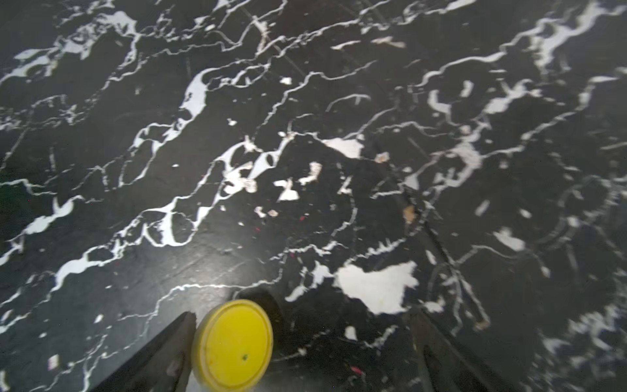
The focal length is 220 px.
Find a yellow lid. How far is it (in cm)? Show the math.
Location: (232, 353)
Endpoints: (193, 345), (272, 345)
Size in the image = 272 − 193 = 79 px
Real size ≈ 3.0 cm
Depth = focal length × real size / size in the image = 220 × 3.0 / 79 = 8.4 cm
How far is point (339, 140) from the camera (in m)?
0.129
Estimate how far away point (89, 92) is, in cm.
14.3
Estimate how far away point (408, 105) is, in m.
0.130
